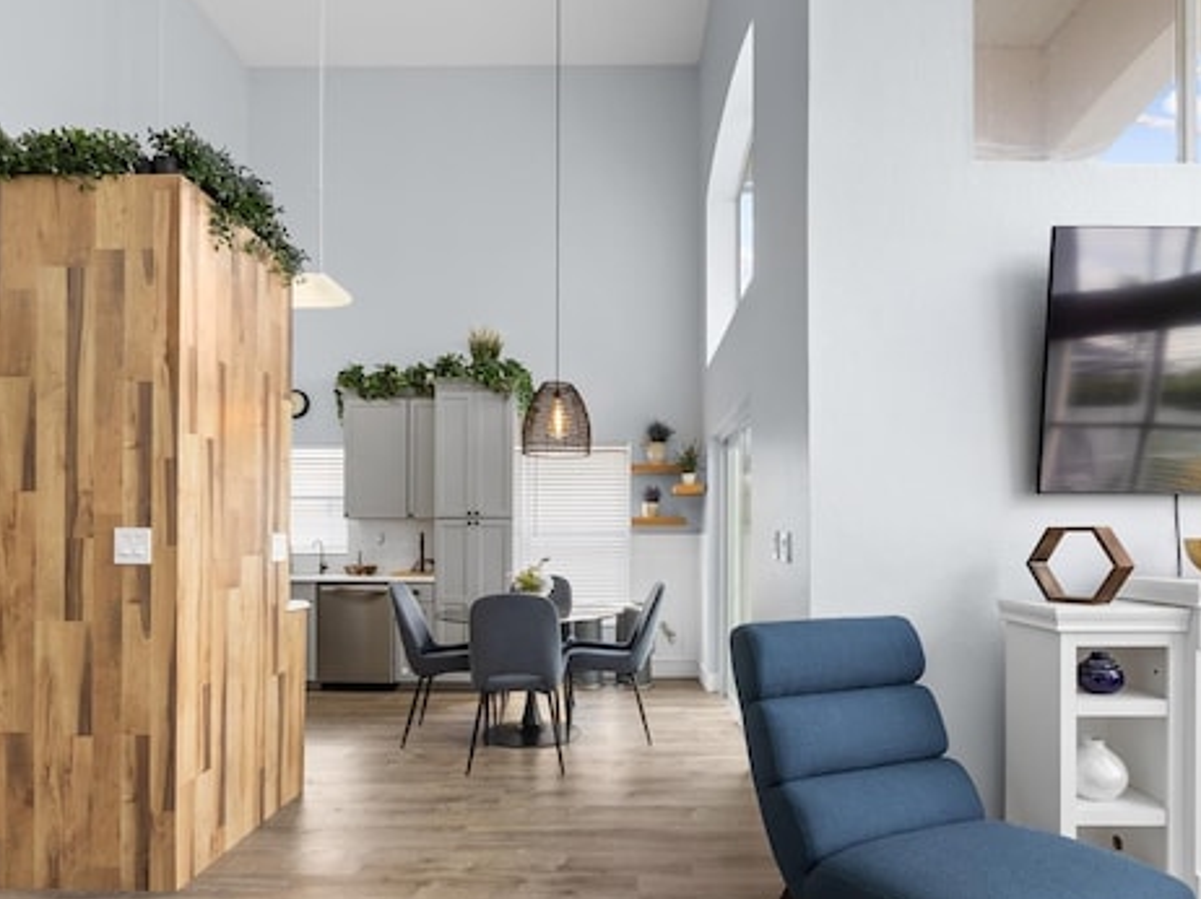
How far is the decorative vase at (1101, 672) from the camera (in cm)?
258.2
